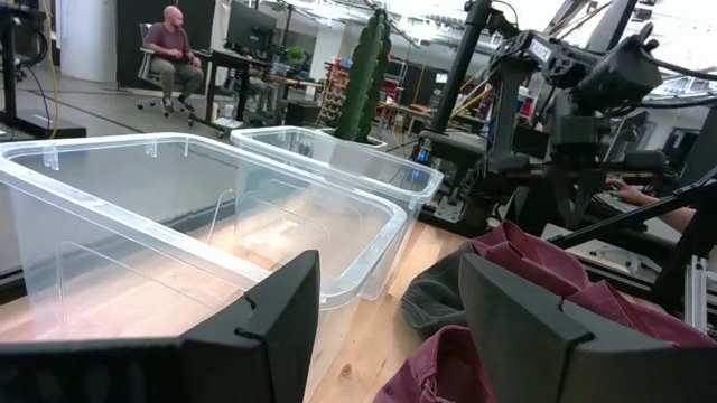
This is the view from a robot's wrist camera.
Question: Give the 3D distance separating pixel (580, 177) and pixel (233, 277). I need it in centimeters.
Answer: 41.4

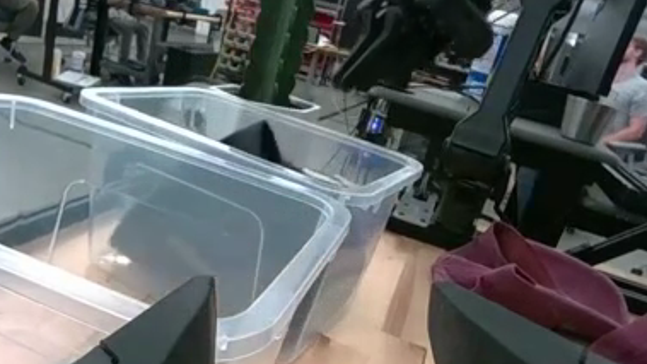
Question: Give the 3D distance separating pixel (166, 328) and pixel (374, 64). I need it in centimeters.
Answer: 43.0

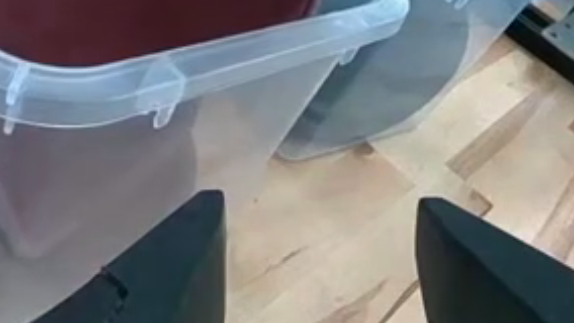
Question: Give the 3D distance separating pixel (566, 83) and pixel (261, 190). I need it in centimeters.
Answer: 44.1

